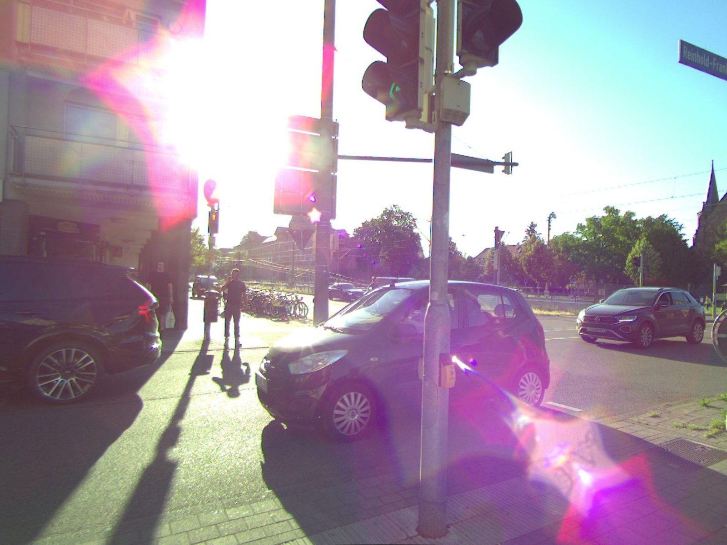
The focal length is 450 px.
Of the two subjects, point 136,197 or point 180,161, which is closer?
point 136,197

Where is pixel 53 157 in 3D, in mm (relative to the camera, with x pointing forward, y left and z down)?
(10787, 7128, -2539)

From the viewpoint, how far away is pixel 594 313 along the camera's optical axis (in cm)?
1198

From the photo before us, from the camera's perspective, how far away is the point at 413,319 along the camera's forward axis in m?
2.59

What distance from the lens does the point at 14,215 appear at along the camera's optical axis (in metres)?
11.2

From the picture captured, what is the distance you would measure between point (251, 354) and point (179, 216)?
18.0ft

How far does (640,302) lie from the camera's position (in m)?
11.8

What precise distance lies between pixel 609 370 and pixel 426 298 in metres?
6.77

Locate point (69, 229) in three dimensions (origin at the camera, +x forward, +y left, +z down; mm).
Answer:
(15158, 9520, -1359)

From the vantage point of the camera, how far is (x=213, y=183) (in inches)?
438

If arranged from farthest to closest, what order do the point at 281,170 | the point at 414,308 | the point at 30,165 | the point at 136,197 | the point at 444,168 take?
1. the point at 281,170
2. the point at 136,197
3. the point at 30,165
4. the point at 444,168
5. the point at 414,308

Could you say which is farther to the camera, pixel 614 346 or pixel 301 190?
pixel 301 190

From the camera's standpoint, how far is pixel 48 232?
46.8ft

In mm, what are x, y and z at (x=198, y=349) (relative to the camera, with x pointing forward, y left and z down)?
(9916, 3563, 1615)

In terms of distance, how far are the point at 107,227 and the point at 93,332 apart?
14.3m

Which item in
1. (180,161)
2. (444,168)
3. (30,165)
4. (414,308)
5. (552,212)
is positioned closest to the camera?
(414,308)

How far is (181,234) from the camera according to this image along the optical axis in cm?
1302

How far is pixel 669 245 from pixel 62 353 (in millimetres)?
91179

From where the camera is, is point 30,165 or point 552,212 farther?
point 552,212

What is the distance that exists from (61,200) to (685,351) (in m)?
15.5

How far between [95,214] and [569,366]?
45.3 ft

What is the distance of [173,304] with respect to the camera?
6.40 meters

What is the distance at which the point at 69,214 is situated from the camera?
1434 cm
